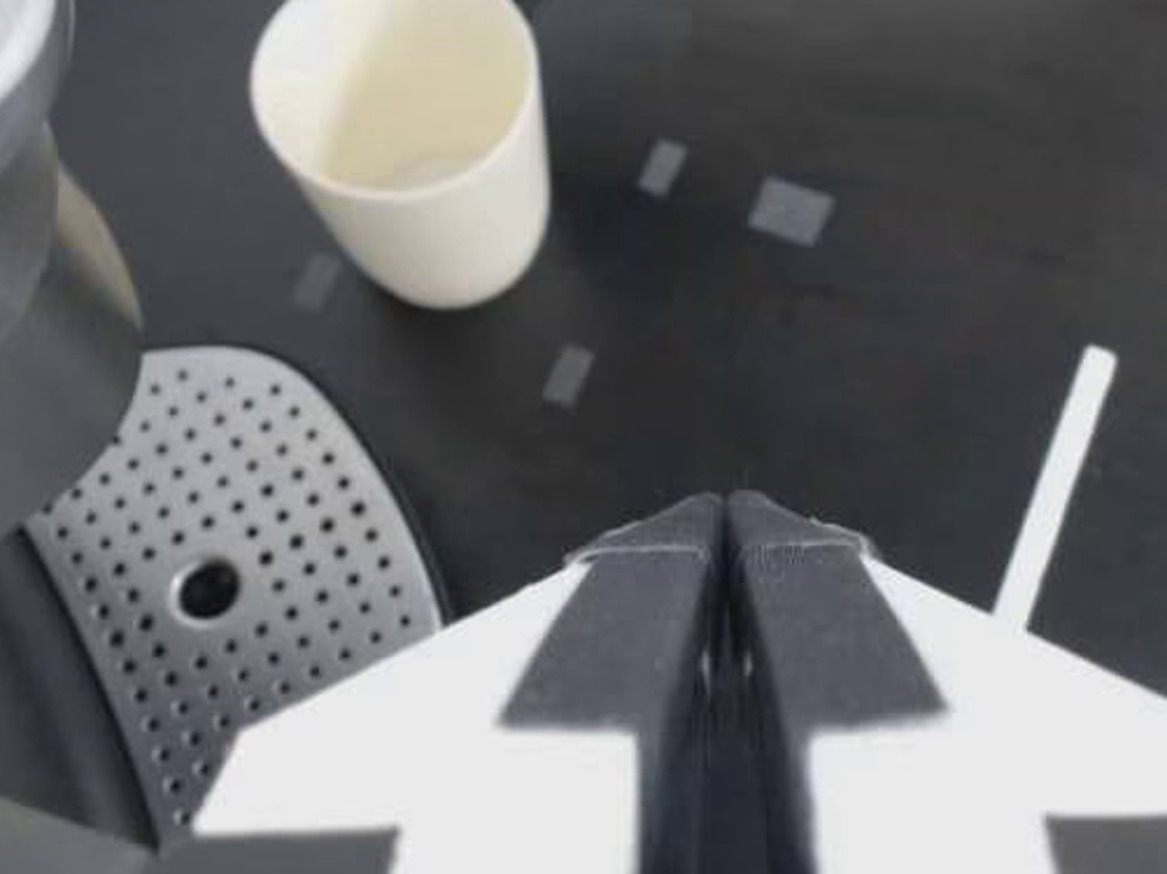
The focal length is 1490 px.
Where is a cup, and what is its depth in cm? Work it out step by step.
Location: (394, 68)
Edge pixels: (310, 204), (534, 44)
Size in the image = √((534 - 310)² + (204 - 44)²) = 275 px
Physical size ≈ 7.5 cm
Depth = focal length · physical size / size in the image = 1490 · 7.5 / 275 = 40.6 cm
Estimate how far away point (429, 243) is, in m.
0.410
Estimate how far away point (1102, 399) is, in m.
0.453
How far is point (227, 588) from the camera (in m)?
0.411
